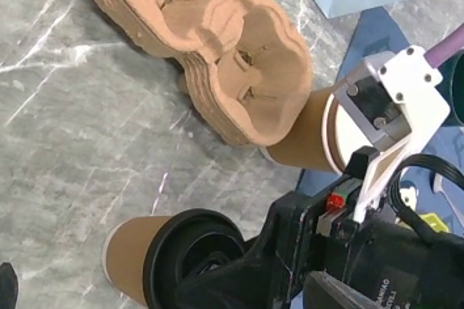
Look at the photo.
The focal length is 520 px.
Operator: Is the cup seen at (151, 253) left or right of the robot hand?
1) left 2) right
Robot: 1) left
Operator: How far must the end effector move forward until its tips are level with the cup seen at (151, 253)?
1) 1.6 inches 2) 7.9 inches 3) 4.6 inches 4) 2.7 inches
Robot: 3) 4.6 inches
